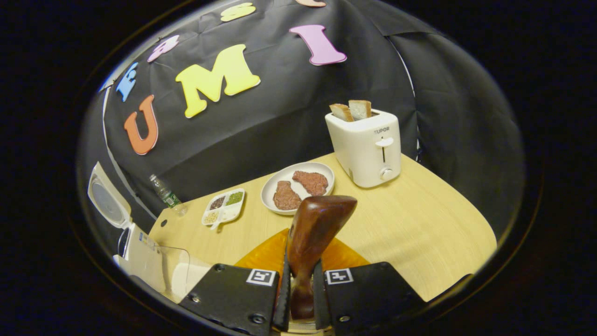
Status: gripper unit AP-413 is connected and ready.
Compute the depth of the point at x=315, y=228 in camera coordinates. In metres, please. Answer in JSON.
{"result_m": 0.070}

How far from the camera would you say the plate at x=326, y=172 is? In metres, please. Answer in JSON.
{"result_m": 0.392}

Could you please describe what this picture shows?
A gripper holds a dark brown wooden object over a light wooden table with a toaster, a dish of brown meat-like pieces and a small divided tray, in front of a black backdrop with colourful letters.

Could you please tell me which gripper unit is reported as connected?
The connected gripper unit is AP-413.

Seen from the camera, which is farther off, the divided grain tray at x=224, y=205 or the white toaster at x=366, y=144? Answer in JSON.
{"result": "divided grain tray"}

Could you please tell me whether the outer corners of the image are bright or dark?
They are dark.

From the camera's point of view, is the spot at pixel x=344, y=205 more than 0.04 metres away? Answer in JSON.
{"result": true}

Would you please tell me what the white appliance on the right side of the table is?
It is a toaster with slices of bread in it.

